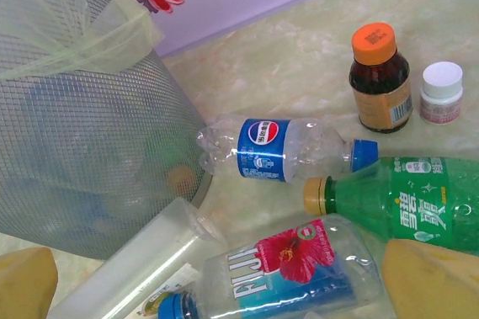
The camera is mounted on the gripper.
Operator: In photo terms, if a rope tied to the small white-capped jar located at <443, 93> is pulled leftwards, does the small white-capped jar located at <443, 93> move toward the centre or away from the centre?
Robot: toward the centre
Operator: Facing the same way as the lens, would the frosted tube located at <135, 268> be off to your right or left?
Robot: left
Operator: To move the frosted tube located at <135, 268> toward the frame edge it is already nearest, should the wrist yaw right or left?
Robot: right
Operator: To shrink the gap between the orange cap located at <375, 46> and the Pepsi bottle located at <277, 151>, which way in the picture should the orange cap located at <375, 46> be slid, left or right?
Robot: left
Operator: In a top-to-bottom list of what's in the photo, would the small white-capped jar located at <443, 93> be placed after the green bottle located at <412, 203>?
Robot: no
